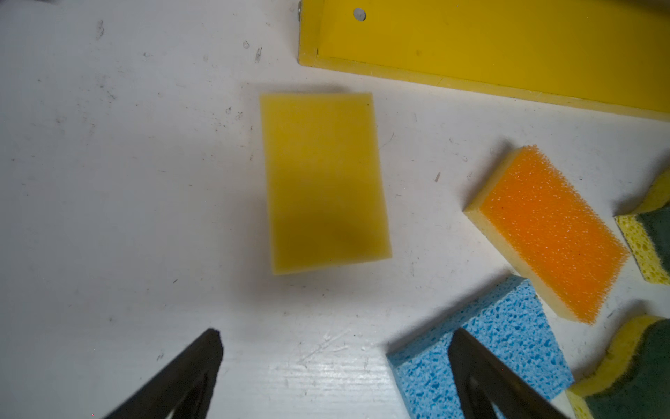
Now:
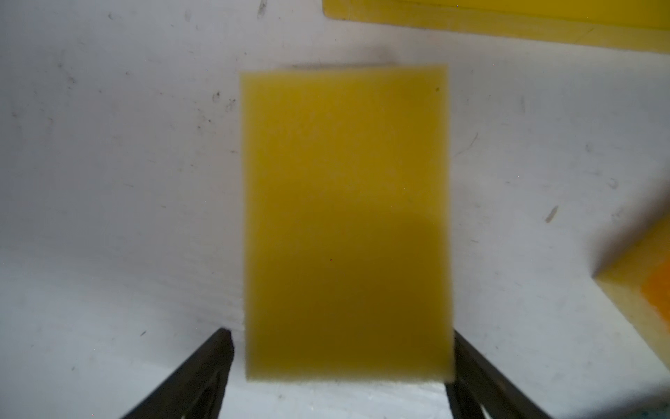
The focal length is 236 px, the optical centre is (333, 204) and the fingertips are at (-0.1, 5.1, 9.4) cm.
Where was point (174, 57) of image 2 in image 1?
[196, 84]
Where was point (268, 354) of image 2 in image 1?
[286, 259]
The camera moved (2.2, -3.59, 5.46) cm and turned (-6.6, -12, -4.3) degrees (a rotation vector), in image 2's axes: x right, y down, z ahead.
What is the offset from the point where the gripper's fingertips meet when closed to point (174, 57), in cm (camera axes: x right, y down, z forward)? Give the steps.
In image 1: (196, 84)
Lens distortion: small
With the camera's turn undone = (196, 84) rotated by (6.6, 12, 4.3) degrees = (259, 52)
Parallax in x = 259 − 174 = 85 px
Pixels from centre = 259 − 333 = -74 px
Depth = (focal length × move right − pixels from centre × move ahead) / parallax = (236 × 2.2 − (-74) × 5.46) / 85 = (519.2 − (-404.04)) / 85 = 923.24 / 85 = 10.9 cm
Right of the camera ≈ -7.4 cm
Down from the camera ≈ -6.3 cm
From the fingertips = (right, down, depth) − fingertips = (-7.4, -6.3, 10.9) − (-0.1, 5.1, 9.4) = (-7.3, -11.4, 1.5) cm
Between the fingers? no
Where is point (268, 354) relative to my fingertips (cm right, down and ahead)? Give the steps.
In image 1: (286, 259)
Lens distortion: small
With the camera's turn undone = (286, 259) rotated by (6.6, 12, 4.3) degrees = (334, 228)
Parallax in y = 228 − 354 = -126 px
Pixels from centre = 228 − 204 = 24 px
Depth = (focal length × move down − pixels from centre × move ahead) / parallax = (236 × (-3.59) − 24 × 5.46) / (-126) = (-847.24 − 131.04) / (-126) = -978.28 / (-126) = 7.8 cm
Right of the camera ≈ -2.2 cm
Down from the camera ≈ 4.6 cm
From the fingertips = (right, down, depth) − fingertips = (-2.2, 4.6, 7.8) − (-0.1, 5.1, 9.4) = (-2.1, -0.5, -1.6) cm
Between the fingers? maybe
